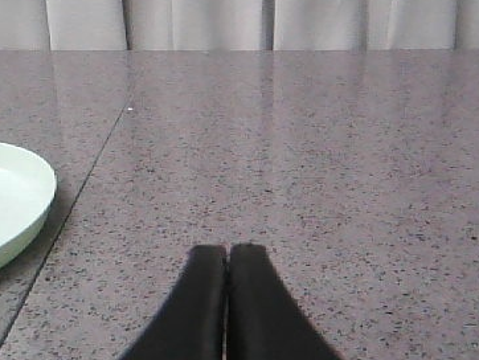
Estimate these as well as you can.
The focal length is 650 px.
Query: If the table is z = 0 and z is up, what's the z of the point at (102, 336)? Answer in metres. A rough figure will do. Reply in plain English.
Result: It's 0.00 m up.
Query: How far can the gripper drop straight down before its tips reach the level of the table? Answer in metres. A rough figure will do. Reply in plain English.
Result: The tips are 0.12 m up.
